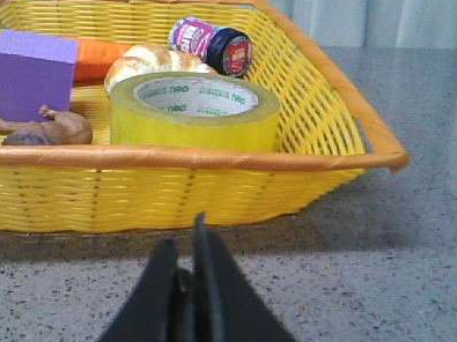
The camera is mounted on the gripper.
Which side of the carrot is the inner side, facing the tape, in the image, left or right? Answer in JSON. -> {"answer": "right"}
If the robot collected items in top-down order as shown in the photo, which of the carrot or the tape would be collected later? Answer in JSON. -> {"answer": "the tape"}
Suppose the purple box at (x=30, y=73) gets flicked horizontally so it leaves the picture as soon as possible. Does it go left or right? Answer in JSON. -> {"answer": "left"}
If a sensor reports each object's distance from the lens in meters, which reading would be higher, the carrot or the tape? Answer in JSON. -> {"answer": "the carrot"}
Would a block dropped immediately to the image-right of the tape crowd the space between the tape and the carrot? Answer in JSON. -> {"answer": "no"}
